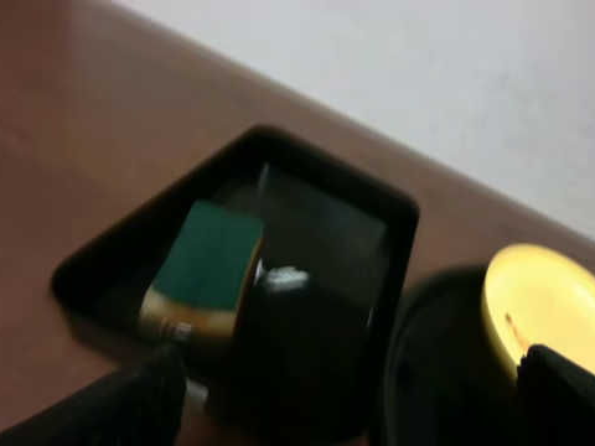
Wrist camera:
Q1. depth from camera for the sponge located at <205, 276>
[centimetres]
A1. 25.3

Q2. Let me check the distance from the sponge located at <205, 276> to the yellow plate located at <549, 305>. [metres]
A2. 0.334

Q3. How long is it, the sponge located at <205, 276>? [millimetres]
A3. 97

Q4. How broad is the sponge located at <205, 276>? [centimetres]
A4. 5.3

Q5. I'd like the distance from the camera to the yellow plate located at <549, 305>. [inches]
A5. 16.0

